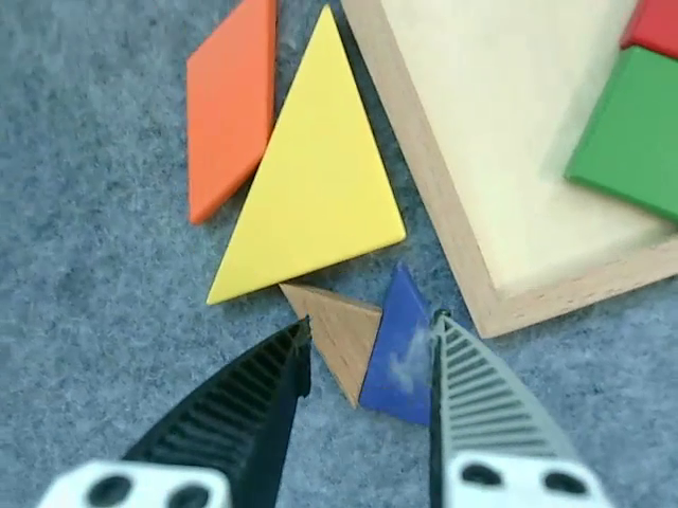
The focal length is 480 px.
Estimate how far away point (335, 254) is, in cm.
14.7
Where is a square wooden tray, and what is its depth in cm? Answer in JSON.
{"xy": [430, 159], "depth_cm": 13.9}
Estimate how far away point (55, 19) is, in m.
0.155
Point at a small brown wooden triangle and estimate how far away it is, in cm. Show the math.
Position in the image: (337, 337)
Endpoints: (315, 347), (379, 309)
Apparent size = sqrt((379 - 315)^2 + (347 - 309)^2) = 74 px
True size ≈ 2.4 cm
Distance = focal length * true size / apparent size = 480 * 2.4 / 74 = 15.6 cm
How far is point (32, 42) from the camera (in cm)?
15.7
